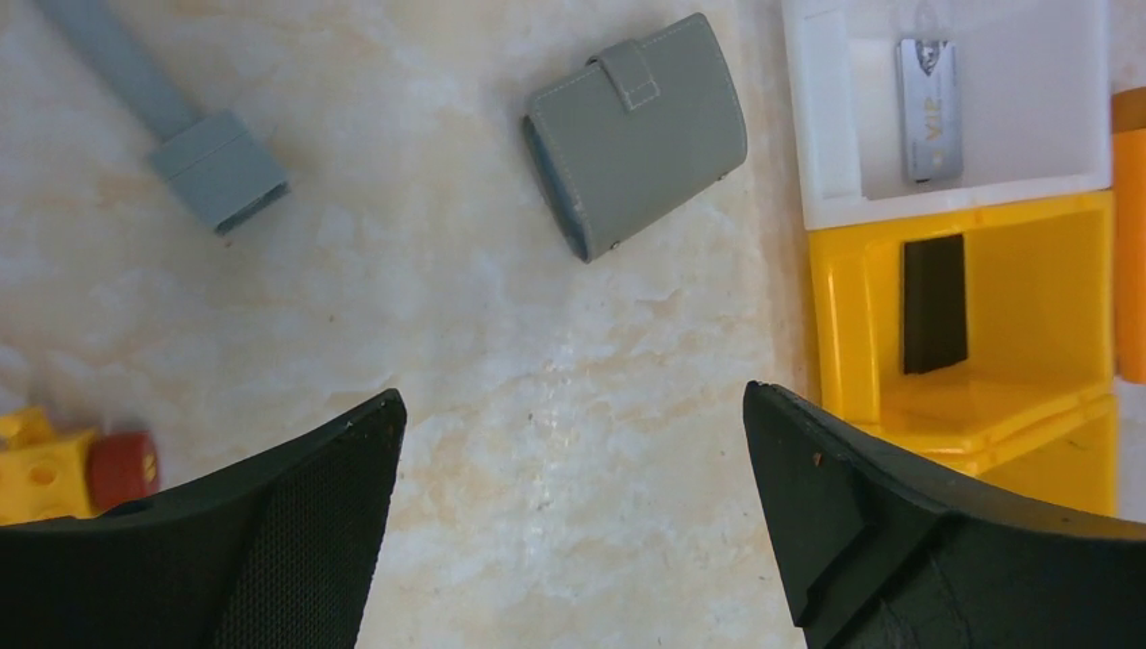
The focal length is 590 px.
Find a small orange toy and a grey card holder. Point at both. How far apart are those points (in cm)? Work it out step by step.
Small orange toy: pixel (73, 473), depth ≈ 18.5 cm
Grey card holder: pixel (634, 125), depth ≈ 25.8 cm
Gap across the image ≈ 23.0 cm
Depth gap = 25.8 − 18.5 = 7.3 cm
Straight-line distance = √(gap across the image² + depth gap²) = √(23.0² + 7.3²) = 24.1 cm
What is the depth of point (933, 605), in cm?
7.1
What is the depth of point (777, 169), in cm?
33.0
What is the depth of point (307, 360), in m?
0.236
